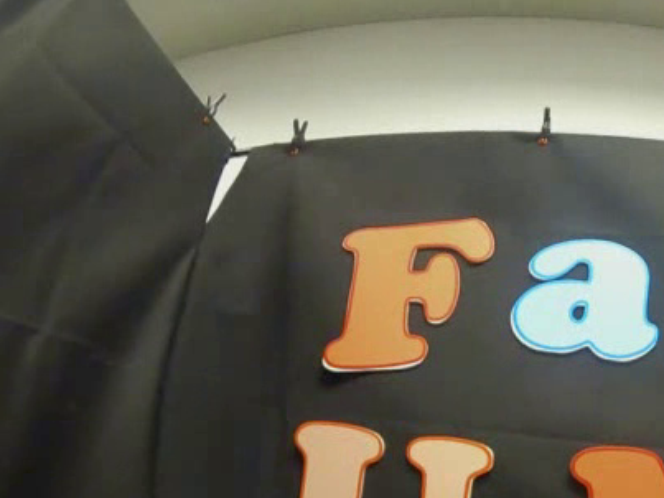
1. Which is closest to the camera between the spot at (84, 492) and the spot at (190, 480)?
The spot at (84, 492) is nearer the lens.
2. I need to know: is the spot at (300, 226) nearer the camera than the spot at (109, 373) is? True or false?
False.
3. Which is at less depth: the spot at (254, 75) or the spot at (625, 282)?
Pretty sure it's the spot at (625, 282).
